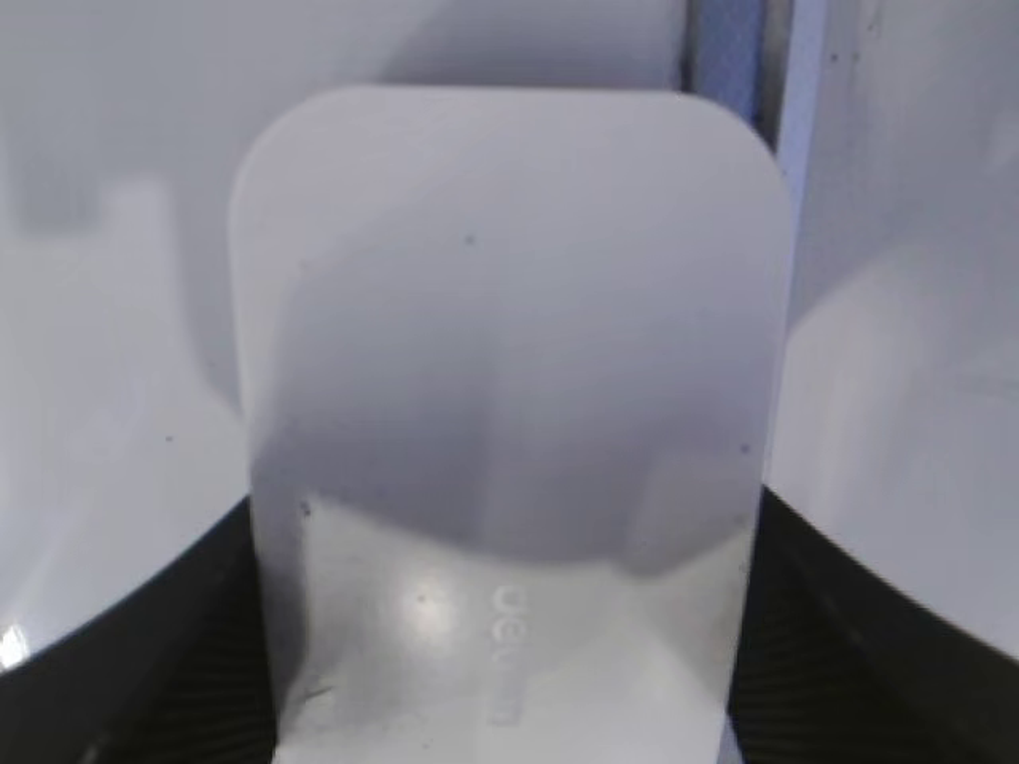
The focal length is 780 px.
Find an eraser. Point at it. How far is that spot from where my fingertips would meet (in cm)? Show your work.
Where the fingertips would meet: at (505, 516), depth ≈ 12.1 cm
Eraser: at (511, 317), depth ≈ 9.1 cm
Ahead = object depth - fingertip depth = 9.1 - 12.1 = -3.0 cm
Right of the fingertips ≈ 0.1 cm
Down from the fingertips ≈ -3.0 cm
Distance = sqrt(ahead^2 + right^2 + down^2) = sqrt((-3.0)^2 + 0.1^2 + (-3.0)^2) = 4.2 cm
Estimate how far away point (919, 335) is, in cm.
13.9
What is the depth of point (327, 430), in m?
0.093
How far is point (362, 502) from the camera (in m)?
0.096
